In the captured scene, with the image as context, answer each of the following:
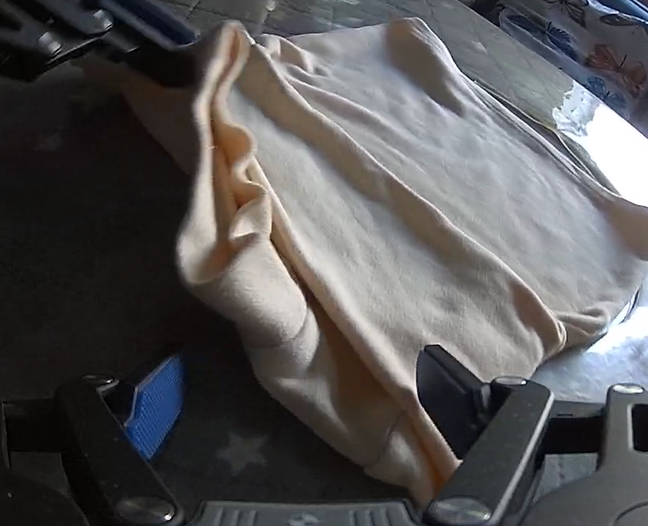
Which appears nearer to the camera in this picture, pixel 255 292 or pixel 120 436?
pixel 120 436

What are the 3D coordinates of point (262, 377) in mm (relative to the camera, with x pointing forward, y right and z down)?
(158, -18, 35)

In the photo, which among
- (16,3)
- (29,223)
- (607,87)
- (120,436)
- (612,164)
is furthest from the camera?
(607,87)

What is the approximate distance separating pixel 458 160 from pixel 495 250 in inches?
3.12

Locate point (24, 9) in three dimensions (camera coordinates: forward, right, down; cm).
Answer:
(13.9, -9.6, -8.0)

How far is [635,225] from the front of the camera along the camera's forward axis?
338 mm

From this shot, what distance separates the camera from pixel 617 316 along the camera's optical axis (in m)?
0.278

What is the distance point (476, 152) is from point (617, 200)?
12.2 cm

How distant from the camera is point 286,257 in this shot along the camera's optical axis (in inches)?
7.44

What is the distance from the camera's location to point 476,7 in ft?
5.639

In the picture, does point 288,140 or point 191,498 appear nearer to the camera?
point 191,498

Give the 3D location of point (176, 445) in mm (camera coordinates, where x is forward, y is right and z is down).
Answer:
(155, -45, 57)

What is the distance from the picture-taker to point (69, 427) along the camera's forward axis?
7.4 centimetres

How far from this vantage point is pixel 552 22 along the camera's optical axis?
1556 millimetres

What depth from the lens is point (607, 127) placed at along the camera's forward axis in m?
0.491

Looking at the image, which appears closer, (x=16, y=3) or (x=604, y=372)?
(x=16, y=3)

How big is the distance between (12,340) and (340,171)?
0.558 ft

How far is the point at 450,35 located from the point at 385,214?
35.2cm

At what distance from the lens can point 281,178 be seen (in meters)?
0.238

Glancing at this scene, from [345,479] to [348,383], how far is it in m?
0.032

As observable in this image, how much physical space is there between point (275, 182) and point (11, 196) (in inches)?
4.55

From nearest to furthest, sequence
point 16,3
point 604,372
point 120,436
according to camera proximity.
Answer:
1. point 120,436
2. point 16,3
3. point 604,372

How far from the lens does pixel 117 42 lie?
0.568ft
